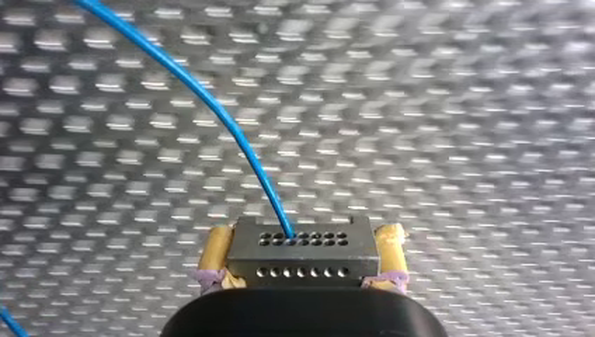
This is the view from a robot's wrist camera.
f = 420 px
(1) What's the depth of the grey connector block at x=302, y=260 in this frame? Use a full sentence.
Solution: The z-distance from the camera to the grey connector block at x=302, y=260 is 0.119 m.
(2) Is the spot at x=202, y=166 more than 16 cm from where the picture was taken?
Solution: yes
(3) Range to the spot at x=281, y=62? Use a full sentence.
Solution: The camera is separated from the spot at x=281, y=62 by 0.189 m.
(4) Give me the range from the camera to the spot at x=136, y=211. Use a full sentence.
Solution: Looking through the camera, the spot at x=136, y=211 is about 0.235 m away.
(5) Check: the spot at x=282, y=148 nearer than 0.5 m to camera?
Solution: yes
